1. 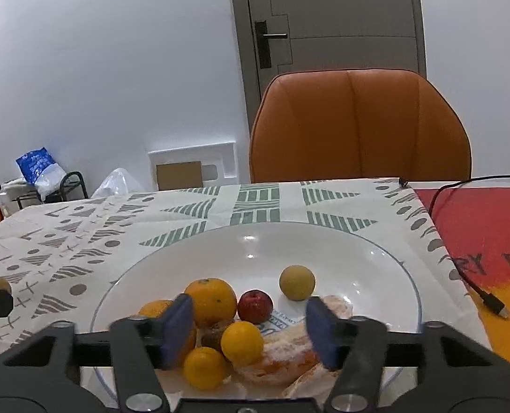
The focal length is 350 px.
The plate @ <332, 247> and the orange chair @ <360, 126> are 53.0 cm apart.
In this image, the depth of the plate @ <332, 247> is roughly 26.7 cm.
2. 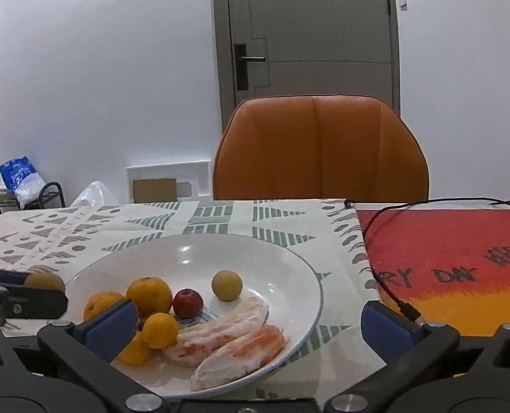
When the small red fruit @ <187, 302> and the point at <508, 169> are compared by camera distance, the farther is the point at <508, 169>.
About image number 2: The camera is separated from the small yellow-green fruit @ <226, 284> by 28.4 cm.
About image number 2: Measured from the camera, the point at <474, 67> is 86.4 cm away.
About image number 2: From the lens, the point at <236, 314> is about 24.5 cm away.
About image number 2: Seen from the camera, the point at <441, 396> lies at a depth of 5.2 cm.
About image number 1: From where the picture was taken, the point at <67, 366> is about 6.4 cm away.
